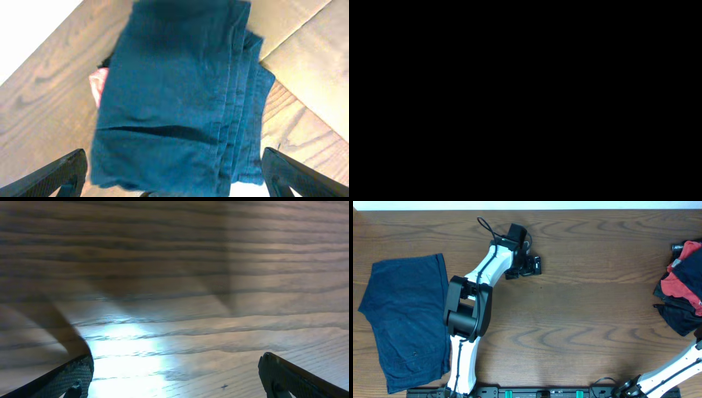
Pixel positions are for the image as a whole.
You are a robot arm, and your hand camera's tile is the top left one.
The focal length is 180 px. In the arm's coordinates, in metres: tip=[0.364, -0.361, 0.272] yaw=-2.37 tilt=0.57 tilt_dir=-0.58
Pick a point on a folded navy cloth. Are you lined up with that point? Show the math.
Folded navy cloth: pixel (180, 93)
Going straight down, the gripper lands at: (188, 137)
Error right in the picture ≈ -0.012 m
Error up in the picture ≈ 0.062 m
Picture right, in the arm's axes = (cos(yaw), sin(yaw)) = (cos(-2.37), sin(-2.37)) = (-0.717, -0.697)
Picture up, in the arm's axes = (-sin(yaw), cos(yaw)) = (0.697, -0.717)
Move = error right × picture right + error up × picture up = -0.012 × (-0.717, -0.697) + 0.062 × (0.697, -0.717) = (0.052, -0.036) m
New position = tip + move = (0.364, -0.361) + (0.052, -0.036) = (0.416, -0.397) m
Distance to move = √(0.052² + (-0.036)²) = 0.063 m
Lined up (within 0.02 m)? 0.063 ≥ 0.02, so no
